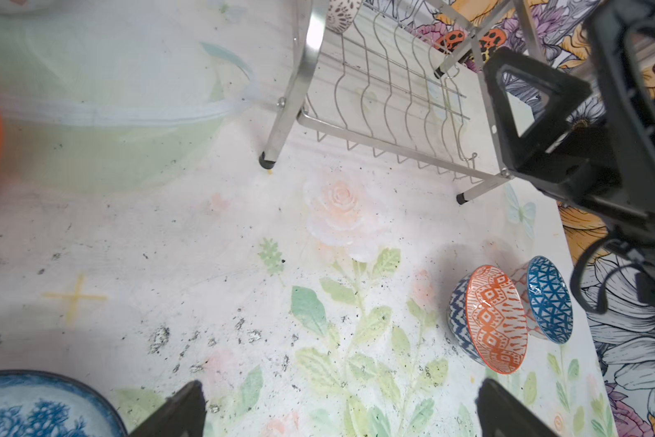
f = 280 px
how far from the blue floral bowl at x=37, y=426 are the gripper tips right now 0.195 metres
